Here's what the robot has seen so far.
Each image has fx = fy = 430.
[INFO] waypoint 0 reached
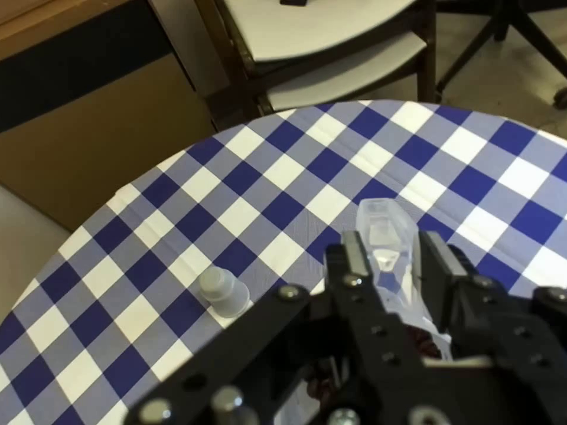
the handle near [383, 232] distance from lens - 17.6 cm
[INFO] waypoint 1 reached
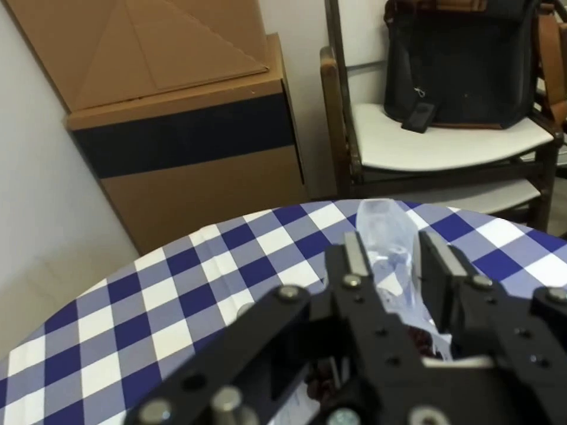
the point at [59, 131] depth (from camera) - 113.8 cm
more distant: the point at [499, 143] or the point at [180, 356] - The point at [499, 143]
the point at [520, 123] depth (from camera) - 113.7 cm
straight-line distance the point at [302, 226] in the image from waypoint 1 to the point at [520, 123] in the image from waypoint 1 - 81.6 cm
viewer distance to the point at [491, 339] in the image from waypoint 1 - 10.0 cm
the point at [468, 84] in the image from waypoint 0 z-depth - 152.7 cm
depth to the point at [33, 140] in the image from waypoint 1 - 101.8 cm
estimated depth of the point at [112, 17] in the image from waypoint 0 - 96.2 cm
